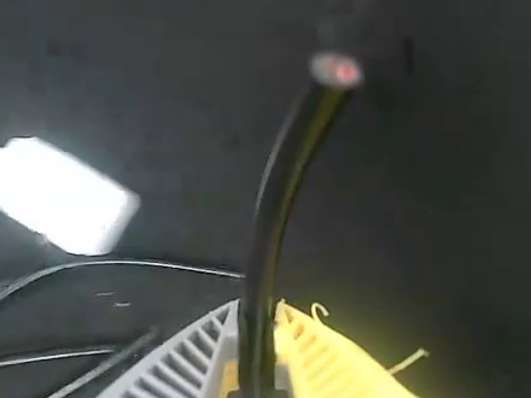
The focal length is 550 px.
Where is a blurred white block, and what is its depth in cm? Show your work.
Location: (58, 195)
Edge pixels: (34, 229), (77, 158)
Size in the image = √((77 - 34)² + (229 - 158)²) = 83 px
True size ≈ 3.5 cm
Depth = focal length × true size / size in the image = 550 × 3.5 / 83 = 23.2 cm
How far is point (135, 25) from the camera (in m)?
0.242
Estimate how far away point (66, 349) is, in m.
0.232
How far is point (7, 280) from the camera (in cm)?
23.4
